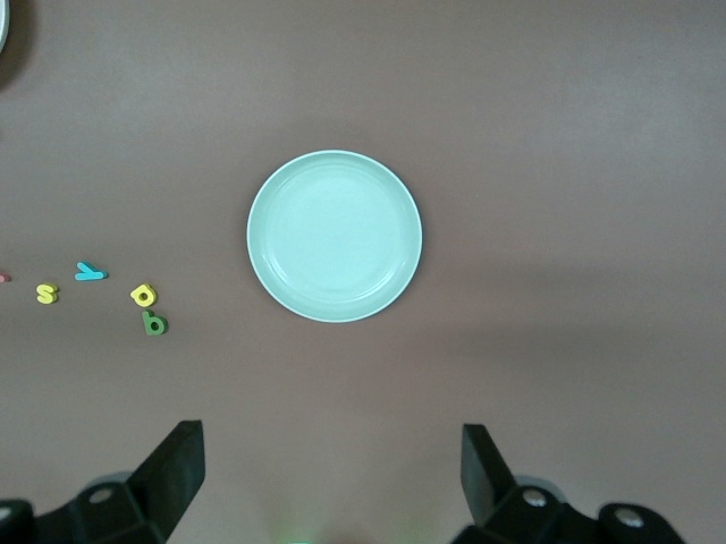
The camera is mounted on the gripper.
In the gripper's frame, the blue plate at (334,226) sits relative to its pointing line, up or down, at 0.07 m up.
Moving straight along its axis, the tool tip reaches the level of the blue plate after 0.36 m.
Taken left-right from the claw, the blue plate is located 0.02 m to the left.
